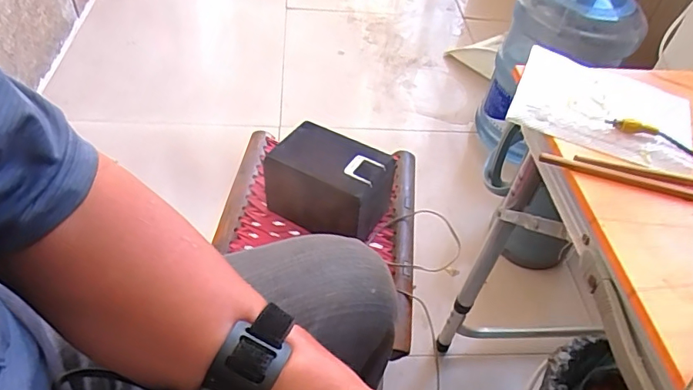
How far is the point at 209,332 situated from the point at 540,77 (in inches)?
13.82

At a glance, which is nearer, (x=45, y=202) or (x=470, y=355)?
(x=45, y=202)

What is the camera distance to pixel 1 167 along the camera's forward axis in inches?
9.38

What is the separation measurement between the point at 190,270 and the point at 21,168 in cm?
10.0

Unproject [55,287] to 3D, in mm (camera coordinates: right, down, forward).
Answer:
(-156, 49, 266)

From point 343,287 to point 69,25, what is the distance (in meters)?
1.382

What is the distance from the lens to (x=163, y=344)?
272 mm

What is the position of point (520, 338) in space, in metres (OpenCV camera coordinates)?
(0.289, 0.239, 0.826)

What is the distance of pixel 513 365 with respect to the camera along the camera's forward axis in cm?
85.5

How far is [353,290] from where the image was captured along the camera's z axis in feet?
1.305

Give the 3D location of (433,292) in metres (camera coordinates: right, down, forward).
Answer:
(0.177, 0.199, 1.016)

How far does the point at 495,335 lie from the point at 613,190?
1.644ft

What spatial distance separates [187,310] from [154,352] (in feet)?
0.091

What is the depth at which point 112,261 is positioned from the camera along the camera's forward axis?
273 millimetres

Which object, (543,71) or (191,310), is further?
(543,71)

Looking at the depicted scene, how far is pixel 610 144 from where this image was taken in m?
0.410

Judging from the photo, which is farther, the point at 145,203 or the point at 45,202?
the point at 145,203

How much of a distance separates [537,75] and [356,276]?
241 mm

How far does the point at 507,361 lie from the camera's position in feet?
2.812

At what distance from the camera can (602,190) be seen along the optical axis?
0.383 meters

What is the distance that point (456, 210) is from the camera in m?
1.140

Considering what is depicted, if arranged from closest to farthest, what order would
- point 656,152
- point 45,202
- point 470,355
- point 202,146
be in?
point 45,202, point 656,152, point 470,355, point 202,146

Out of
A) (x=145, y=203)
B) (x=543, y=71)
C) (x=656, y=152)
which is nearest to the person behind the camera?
(x=145, y=203)
